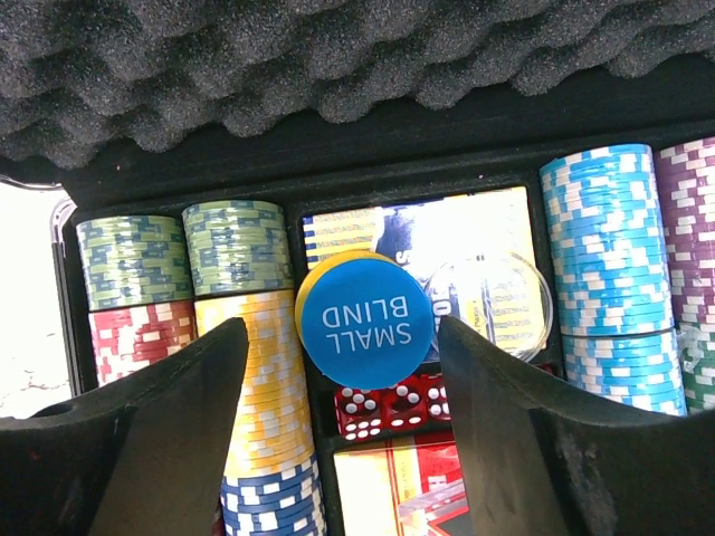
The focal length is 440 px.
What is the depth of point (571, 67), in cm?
14.9
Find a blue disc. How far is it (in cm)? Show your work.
Pixel: (369, 321)
Opposite edges: (302, 324), (434, 324)
Apparent span = 434 - 302 = 132 px
Actual span ≈ 4.7 cm
Distance from the camera = focal length × actual span / apparent span = 440 × 4.7 / 132 = 15.7 cm
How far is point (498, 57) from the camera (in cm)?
13.9
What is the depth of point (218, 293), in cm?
16.4
